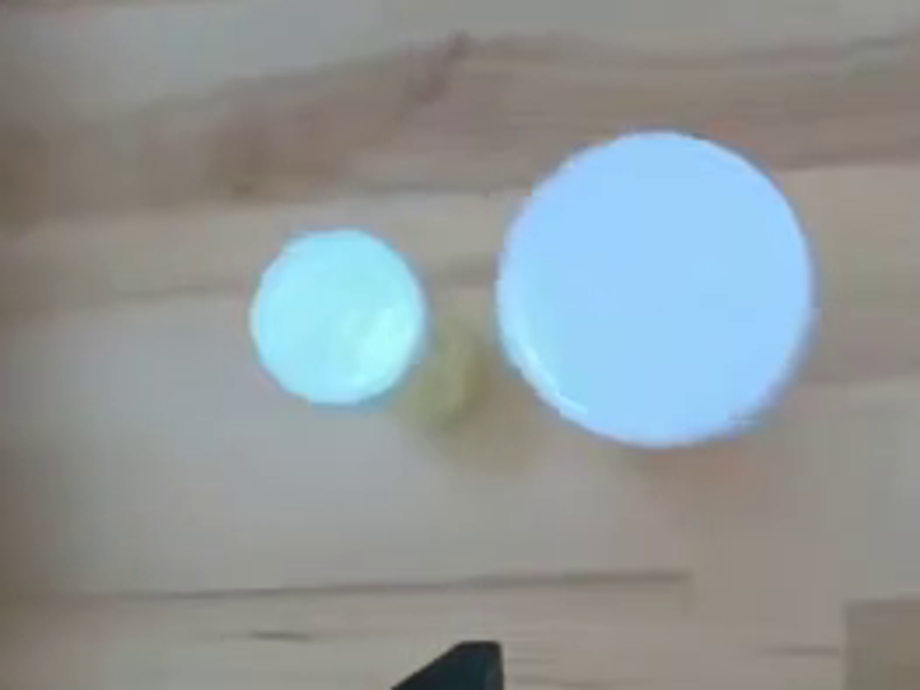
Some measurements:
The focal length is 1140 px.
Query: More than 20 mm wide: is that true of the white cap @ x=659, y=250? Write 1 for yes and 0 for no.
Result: 1
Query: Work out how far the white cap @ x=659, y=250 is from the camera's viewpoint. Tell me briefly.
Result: About 161 mm from the camera.
